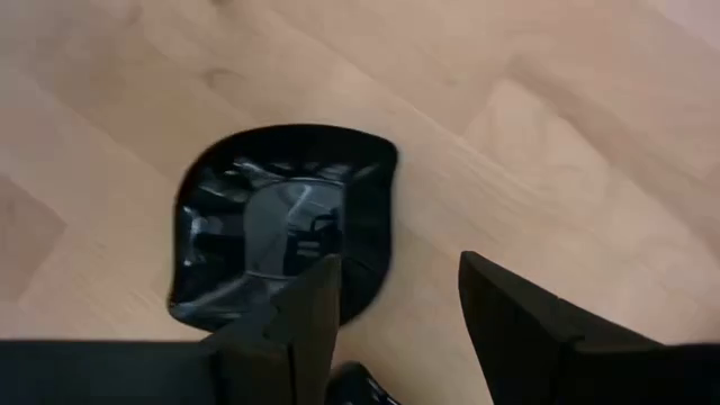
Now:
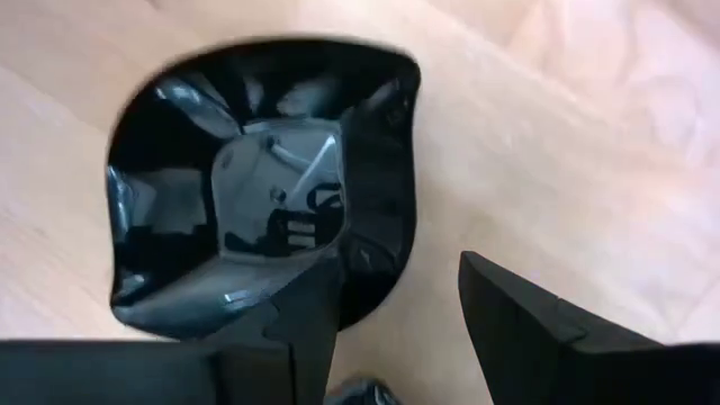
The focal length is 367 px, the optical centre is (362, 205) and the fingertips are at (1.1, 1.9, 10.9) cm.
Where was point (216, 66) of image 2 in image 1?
[264, 141]
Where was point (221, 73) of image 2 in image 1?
[266, 146]
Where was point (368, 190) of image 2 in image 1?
[359, 229]
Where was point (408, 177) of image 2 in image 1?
[387, 223]
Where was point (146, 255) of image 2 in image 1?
[199, 269]
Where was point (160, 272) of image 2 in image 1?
[205, 282]
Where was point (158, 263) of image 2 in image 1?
[205, 275]
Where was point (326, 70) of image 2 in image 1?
[336, 147]
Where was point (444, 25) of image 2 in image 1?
[419, 118]
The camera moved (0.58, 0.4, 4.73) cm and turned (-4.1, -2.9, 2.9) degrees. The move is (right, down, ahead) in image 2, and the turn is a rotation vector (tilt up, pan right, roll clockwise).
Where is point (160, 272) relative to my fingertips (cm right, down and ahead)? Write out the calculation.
Same point in image 1: (205, 282)
Lens distortion: small
Corrected for the turn = (205, 282) rotated by (4.1, 2.9, -2.9) degrees = (232, 261)
Parallax in x = 232 − 160 = 72 px
Pixels from centre = 232 − 362 = -130 px
Depth = (focal length × move right − pixels from centre × move ahead) ÷ parallax = (367 × 0.58 − (-130) × 4.73) ÷ 72 = (212.86 − (-614.9)) ÷ 72 = 827.76 ÷ 72 = 11.5 cm
Right of the camera = (x − centre x) × depth ÷ focal length = (160 − 362) × 11.5 ÷ 367 = -6.3 cm
Down from the camera = (y − centre y) × depth ÷ focal length = (272 − 205) × 11.5 ÷ 367 = 2.1 cm
Offset = (right, down, depth) − fingertips = (-6.3, 2.1, 11.5) − (1.1, 1.9, 10.9) = (-7.4, 0.2, 0.6) cm
If I closed now, would that point be between the fingertips? no
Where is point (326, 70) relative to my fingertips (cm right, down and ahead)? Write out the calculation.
Same point in image 1: (336, 147)
Lens distortion: small
Corrected for the turn = (336, 147) rotated by (4.1, 2.9, -2.9) degrees = (351, 121)
Parallax in y = 121 − 70 = 51 px
Pixels from centre = 121 − 205 = -84 px
Depth = (focal length × move down − pixels from centre × move ahead) ÷ parallax = (367 × 0.4 − (-84) × 4.73) ÷ 51 = (146.8 − (-397.32)) ÷ 51 = 544.12 ÷ 51 = 10.7 cm
Right of the camera = (x − centre x) × depth ÷ focal length = (326 − 362) × 10.7 ÷ 367 = -1.0 cm
Down from the camera = (y − centre y) × depth ÷ focal length = (70 − 205) × 10.7 ÷ 367 = -3.9 cm
Offset = (right, down, depth) − fingertips = (-1.0, -3.9, 10.7) − (1.1, 1.9, 10.9) = (-2.1, -5.8, -0.2) cm
If I closed now, would that point be between the fingertips? no
